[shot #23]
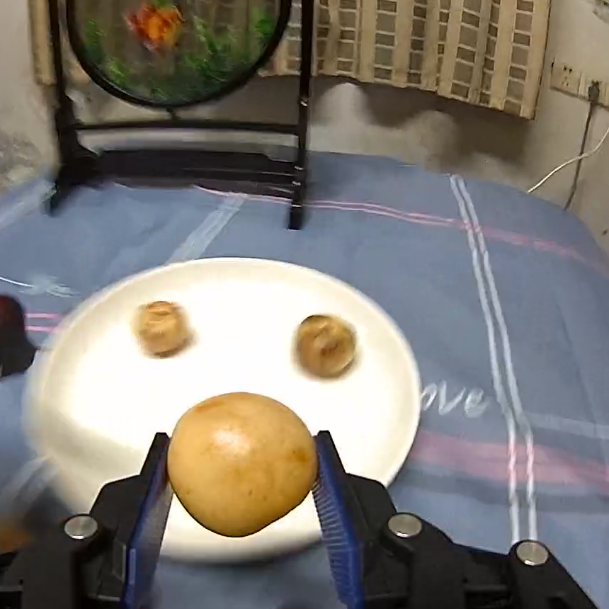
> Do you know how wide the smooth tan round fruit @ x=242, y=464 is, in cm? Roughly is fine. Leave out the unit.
4
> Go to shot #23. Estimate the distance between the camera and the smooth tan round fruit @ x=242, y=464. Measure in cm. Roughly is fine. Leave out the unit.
10
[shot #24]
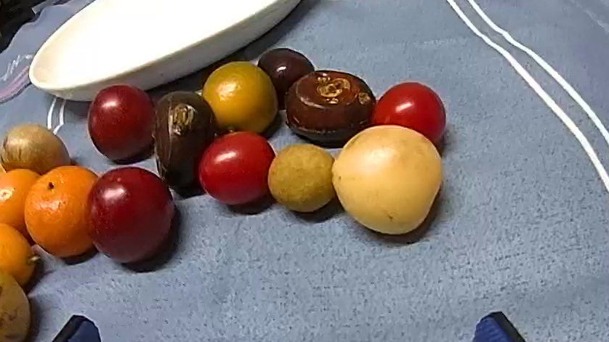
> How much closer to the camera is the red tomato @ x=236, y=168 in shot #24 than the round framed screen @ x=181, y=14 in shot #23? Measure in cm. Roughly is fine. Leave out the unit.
25
